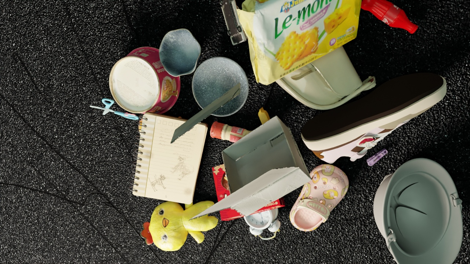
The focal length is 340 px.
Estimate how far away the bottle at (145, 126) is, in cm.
86.4
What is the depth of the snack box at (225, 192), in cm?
81.8
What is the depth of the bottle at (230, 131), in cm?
82.4
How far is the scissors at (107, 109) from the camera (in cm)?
88.1
